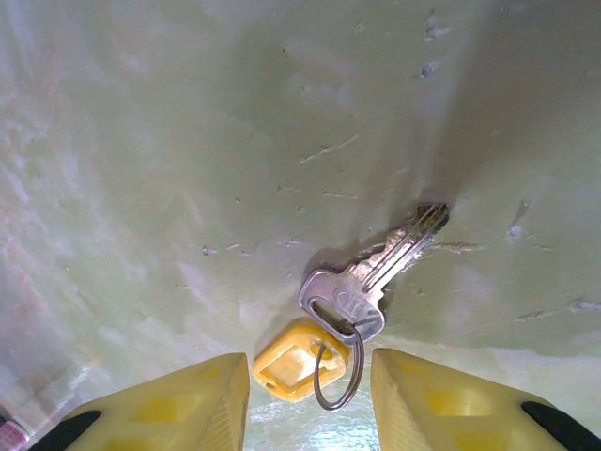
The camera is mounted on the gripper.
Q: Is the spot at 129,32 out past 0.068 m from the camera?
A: Yes.
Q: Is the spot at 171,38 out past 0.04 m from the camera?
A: Yes.
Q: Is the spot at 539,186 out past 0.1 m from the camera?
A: No.
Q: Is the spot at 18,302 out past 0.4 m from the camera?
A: No.
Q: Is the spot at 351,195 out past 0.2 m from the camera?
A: No.
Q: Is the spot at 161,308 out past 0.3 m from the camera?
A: No.
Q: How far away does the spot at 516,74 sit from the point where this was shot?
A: Approximately 0.063 m.
